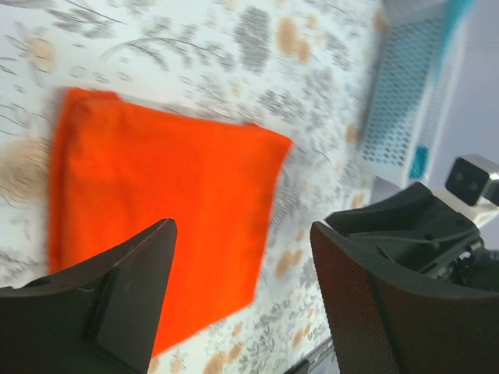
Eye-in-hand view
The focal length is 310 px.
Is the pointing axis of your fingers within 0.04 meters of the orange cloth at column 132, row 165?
No
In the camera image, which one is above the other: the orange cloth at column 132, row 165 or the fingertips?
The orange cloth at column 132, row 165 appears above the fingertips in the camera image.
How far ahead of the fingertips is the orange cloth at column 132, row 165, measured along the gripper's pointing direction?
It's 2.4 inches.
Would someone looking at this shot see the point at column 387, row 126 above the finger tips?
Yes.
